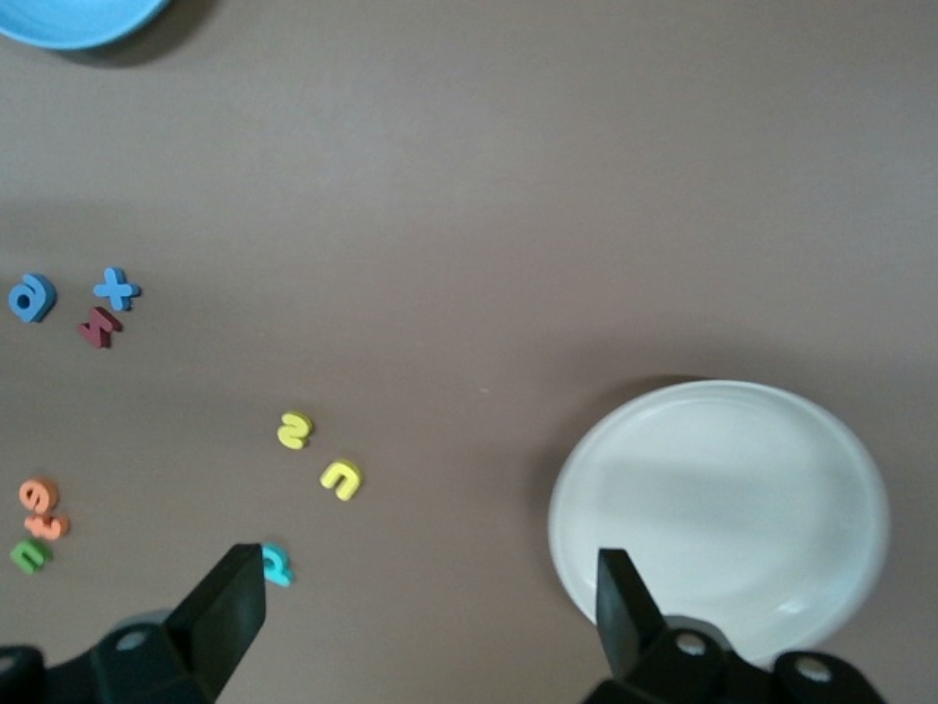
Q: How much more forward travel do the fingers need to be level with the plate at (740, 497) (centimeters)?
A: Roughly 19.4 cm.
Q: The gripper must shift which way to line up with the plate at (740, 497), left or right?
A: Should be right.
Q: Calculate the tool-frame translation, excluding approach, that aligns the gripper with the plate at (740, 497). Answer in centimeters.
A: Go 18.6 cm right and 5.6 cm down.
